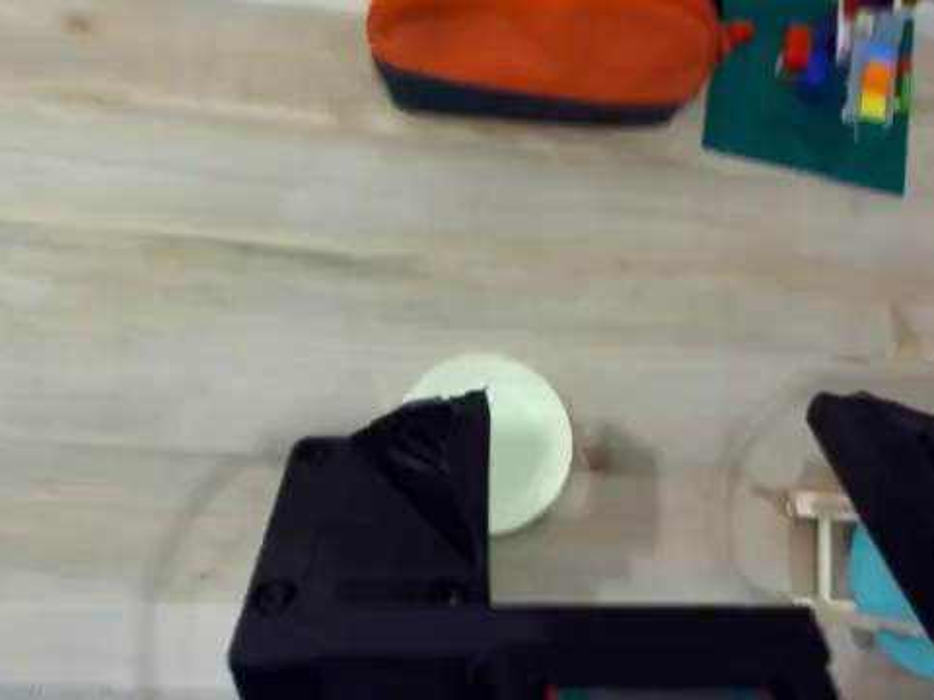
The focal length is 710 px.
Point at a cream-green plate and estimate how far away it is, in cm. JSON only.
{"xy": [506, 438], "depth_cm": 45.9}
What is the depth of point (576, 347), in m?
0.481
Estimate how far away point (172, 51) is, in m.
0.485
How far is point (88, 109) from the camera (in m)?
0.469
